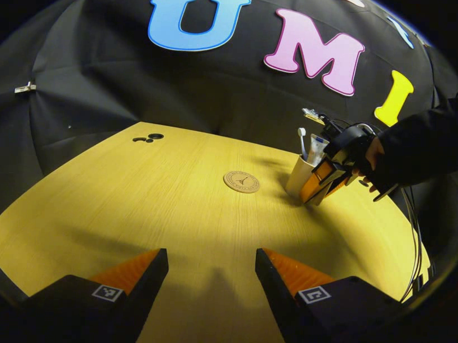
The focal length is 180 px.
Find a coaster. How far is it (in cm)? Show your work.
Pixel: (240, 181)
Endpoints: (224, 176), (259, 187)
Size in pixels = sqrt((259 - 224)^2 + (187 - 176)^2) = 37 px
Real size ≈ 8.5 cm
Distance from the camera = focal length * real size / size in pixels = 180 * 8.5 / 37 = 41.4 cm
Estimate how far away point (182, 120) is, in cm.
63.2
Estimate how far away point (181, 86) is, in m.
0.535
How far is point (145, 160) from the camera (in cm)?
41.6
